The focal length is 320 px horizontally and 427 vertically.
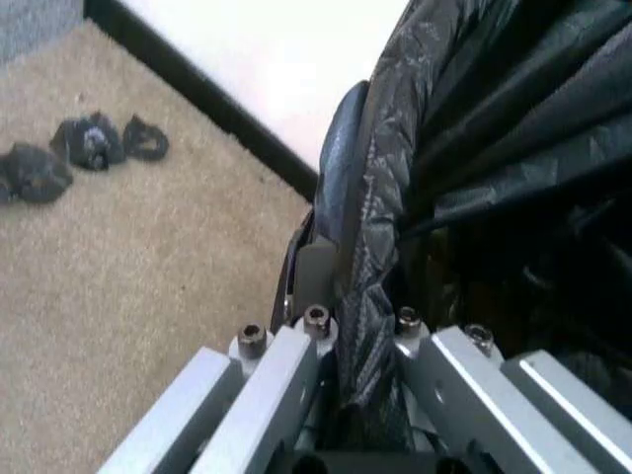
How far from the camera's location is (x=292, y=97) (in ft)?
1.696

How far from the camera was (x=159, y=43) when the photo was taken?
0.516m

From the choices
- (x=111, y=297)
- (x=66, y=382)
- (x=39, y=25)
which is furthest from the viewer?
(x=39, y=25)

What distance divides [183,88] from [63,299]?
317mm

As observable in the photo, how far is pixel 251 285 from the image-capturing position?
18.61 inches

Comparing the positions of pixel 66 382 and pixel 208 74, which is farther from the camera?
pixel 208 74

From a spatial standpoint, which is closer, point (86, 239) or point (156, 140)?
point (86, 239)

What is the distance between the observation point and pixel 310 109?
0.519 metres

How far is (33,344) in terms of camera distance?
313mm

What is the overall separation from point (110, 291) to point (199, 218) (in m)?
0.142

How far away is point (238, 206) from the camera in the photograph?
520mm

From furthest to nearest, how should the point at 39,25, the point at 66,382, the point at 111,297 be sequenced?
1. the point at 39,25
2. the point at 111,297
3. the point at 66,382

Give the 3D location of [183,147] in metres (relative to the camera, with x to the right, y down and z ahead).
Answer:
(-0.208, -0.109, 0.508)

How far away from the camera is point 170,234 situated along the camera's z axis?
438mm

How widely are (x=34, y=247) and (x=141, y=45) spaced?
30.2 centimetres

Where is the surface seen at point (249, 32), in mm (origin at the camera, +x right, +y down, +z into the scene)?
(-97, -233, 480)

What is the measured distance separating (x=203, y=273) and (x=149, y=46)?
305 mm

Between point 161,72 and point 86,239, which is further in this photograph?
point 161,72

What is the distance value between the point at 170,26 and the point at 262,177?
227 millimetres

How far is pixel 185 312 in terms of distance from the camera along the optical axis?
406 millimetres

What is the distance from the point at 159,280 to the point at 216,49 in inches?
11.24

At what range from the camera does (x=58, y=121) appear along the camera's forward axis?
41.8 centimetres

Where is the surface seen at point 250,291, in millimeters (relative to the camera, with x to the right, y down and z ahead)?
(-93, 57, 467)
